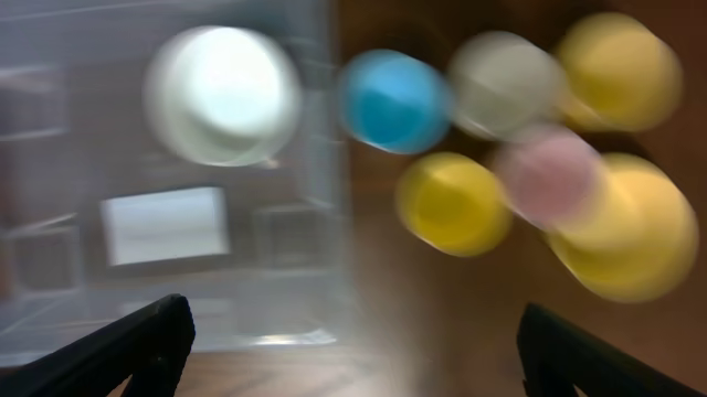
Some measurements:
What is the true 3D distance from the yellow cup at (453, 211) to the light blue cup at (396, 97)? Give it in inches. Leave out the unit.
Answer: 4.1
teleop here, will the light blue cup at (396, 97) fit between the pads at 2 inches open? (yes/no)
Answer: no
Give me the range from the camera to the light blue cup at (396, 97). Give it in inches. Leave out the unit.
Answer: 11.6
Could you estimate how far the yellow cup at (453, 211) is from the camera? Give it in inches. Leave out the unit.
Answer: 11.7
